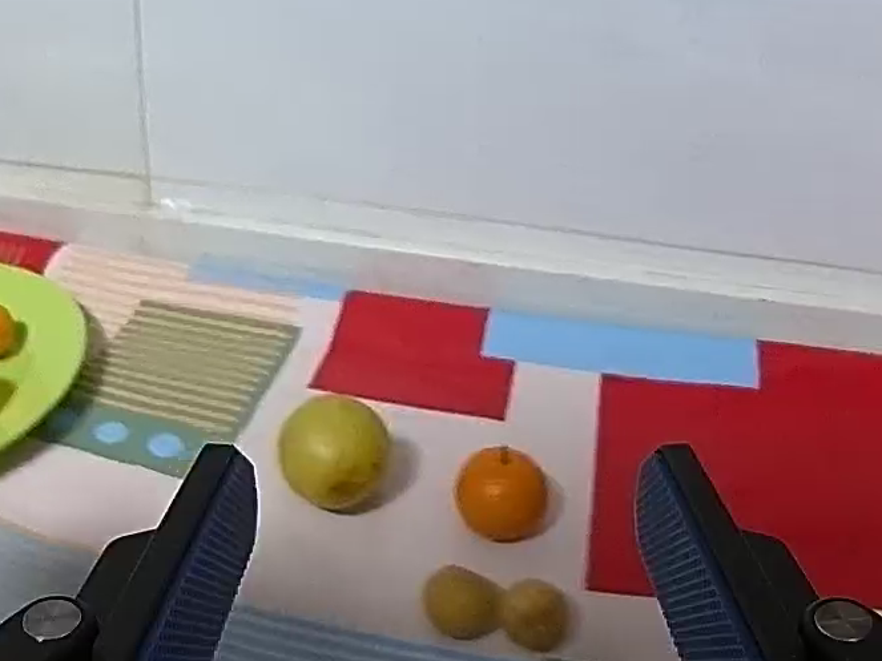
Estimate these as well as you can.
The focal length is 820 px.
Ignore everything else; how wide is the orange at <503, 496>? Roughly is fine.
38 millimeters.
For a two-finger grasp, how wide is the big yellow-green fruit at <334, 442>? Roughly is fine.
46 millimeters.
Which is closer to the camera if you compare the lime-green plate and the big yellow-green fruit at <334, 442>?
The big yellow-green fruit.
